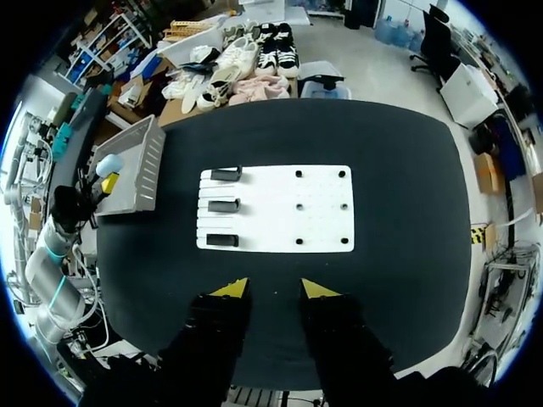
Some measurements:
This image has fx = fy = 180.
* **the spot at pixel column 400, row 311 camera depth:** 269 mm.
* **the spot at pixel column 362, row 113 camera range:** 330 mm.
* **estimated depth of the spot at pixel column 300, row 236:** 308 mm.
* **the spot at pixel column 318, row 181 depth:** 316 mm.
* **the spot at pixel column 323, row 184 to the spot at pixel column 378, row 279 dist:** 213 mm.
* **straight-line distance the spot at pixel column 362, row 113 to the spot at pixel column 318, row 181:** 212 mm.
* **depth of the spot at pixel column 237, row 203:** 295 mm.
